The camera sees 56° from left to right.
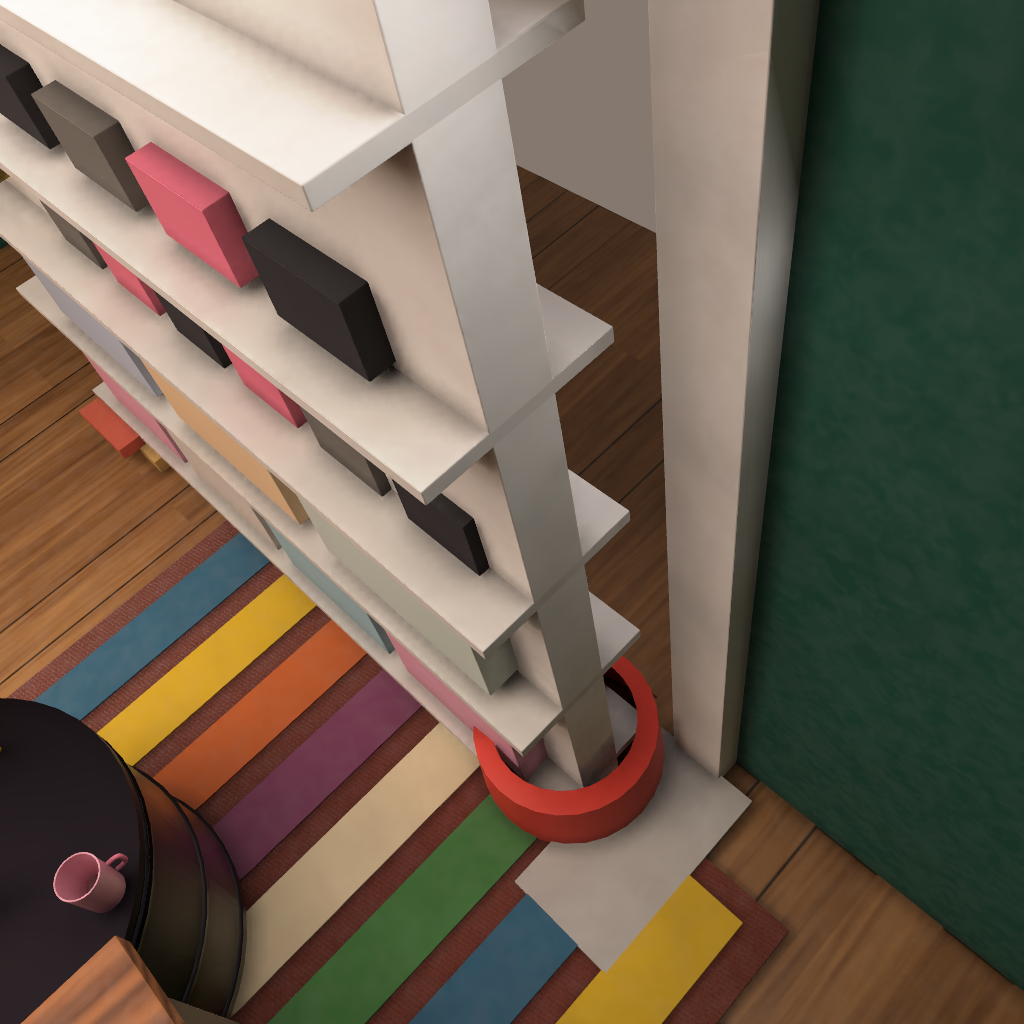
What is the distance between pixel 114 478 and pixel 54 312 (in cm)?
52.9

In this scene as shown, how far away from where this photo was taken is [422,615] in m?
1.603

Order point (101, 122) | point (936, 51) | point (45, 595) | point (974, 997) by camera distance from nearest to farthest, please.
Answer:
1. point (936, 51)
2. point (101, 122)
3. point (974, 997)
4. point (45, 595)

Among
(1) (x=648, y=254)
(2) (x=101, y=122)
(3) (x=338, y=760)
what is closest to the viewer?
(2) (x=101, y=122)

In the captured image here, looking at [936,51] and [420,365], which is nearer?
[936,51]

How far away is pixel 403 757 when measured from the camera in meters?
2.150

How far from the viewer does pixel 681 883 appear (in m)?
1.903

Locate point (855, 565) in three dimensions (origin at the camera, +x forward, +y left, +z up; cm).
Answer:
(121.1, -43.2, -6.7)

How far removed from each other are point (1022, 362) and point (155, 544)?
229.8 centimetres

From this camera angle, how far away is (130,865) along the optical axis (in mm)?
1572

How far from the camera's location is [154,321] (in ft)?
5.899

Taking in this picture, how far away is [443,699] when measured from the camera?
80.96 inches

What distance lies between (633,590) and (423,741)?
611 mm

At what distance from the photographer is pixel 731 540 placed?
4.181 ft

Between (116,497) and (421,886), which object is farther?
(116,497)

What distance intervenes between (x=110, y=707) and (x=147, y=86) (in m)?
1.866

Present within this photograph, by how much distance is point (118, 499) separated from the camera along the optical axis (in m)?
2.737

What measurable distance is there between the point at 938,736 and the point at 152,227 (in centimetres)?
130.5

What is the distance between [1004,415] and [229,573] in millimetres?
2029

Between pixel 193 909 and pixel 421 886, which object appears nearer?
pixel 193 909

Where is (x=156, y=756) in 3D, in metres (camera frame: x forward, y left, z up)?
(2.243, 0.828, -0.570)

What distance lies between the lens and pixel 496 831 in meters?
2.017

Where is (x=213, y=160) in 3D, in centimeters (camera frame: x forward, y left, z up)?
(109.3, 33.9, 39.9)
